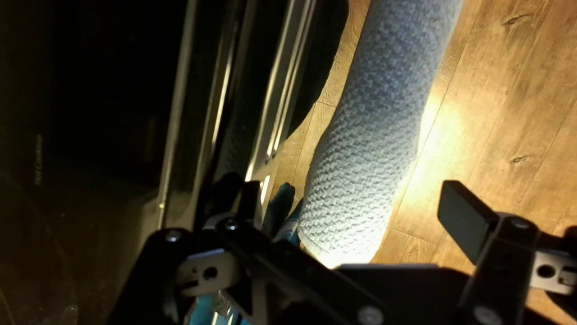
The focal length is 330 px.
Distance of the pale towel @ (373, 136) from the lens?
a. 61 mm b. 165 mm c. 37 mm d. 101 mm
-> b
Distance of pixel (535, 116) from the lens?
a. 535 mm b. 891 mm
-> b
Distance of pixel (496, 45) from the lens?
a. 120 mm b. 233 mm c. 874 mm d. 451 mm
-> c
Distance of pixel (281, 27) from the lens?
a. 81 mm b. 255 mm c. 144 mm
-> c
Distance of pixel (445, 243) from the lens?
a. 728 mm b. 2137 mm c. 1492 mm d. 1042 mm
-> d
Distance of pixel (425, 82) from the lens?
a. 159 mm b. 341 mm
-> a
